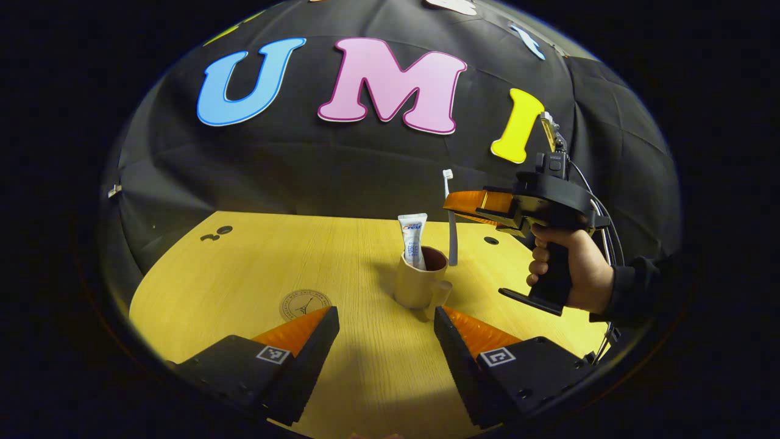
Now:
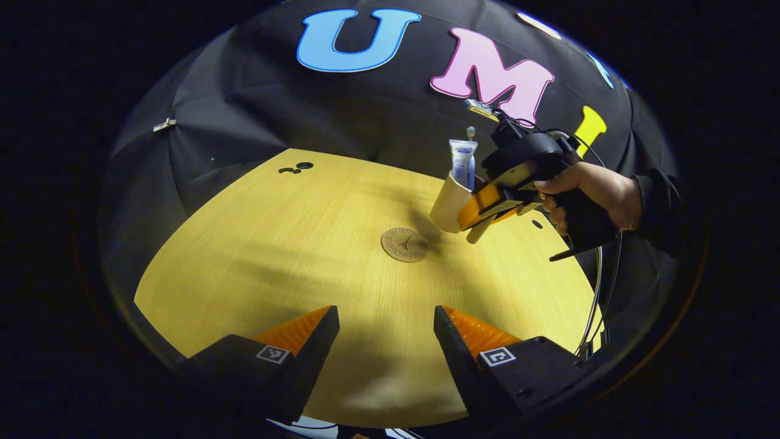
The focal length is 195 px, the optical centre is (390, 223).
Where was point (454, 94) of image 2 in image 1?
[347, 119]
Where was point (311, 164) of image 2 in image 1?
[230, 228]
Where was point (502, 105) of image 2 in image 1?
[407, 115]
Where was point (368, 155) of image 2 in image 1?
[287, 208]
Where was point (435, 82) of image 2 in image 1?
[323, 110]
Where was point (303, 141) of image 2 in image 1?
[226, 202]
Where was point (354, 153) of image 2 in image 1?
[272, 207]
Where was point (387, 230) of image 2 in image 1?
[288, 293]
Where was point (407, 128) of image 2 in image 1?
[312, 171]
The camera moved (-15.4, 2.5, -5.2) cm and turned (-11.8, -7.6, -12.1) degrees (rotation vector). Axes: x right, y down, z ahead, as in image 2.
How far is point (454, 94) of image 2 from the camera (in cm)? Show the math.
Same point in image 1: (347, 119)
Lens distortion: too large to triangulate
Estimated depth ~ 40.0 cm
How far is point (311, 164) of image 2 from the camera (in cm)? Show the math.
Same point in image 1: (230, 228)
Lens distortion: too large to triangulate
Estimated depth ~ 52.9 cm
